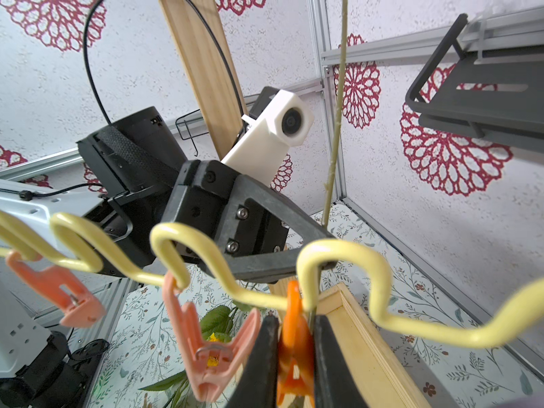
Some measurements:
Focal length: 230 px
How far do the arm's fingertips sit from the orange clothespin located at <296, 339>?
about 17 millimetres
